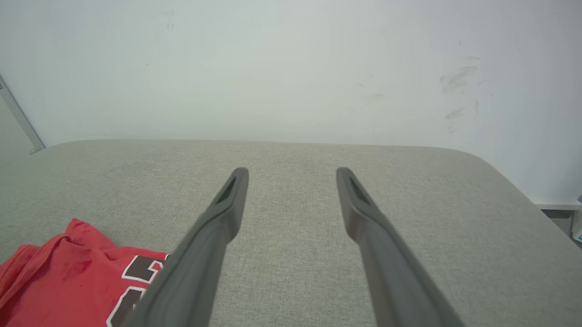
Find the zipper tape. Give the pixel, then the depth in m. can't see any zipper tape
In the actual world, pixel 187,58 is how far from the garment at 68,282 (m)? roughly 0.565 metres
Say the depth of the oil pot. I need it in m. not visible
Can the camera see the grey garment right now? no
